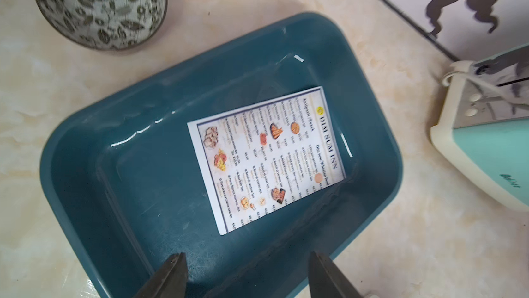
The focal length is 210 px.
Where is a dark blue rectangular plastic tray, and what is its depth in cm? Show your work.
Location: (126, 194)
Edge pixels: (82, 264), (382, 115)
Size in pixels = √((382 - 82)² + (264 - 115)²) = 335 px
True size ≈ 36.3 cm
Distance from the camera = focal length · true size / size in pixels = 210 · 36.3 / 335 = 22.8 cm
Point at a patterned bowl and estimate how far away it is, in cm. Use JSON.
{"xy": [103, 4], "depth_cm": 24.0}
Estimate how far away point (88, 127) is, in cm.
20.1
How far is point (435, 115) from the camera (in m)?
0.399
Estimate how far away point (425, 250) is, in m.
0.361
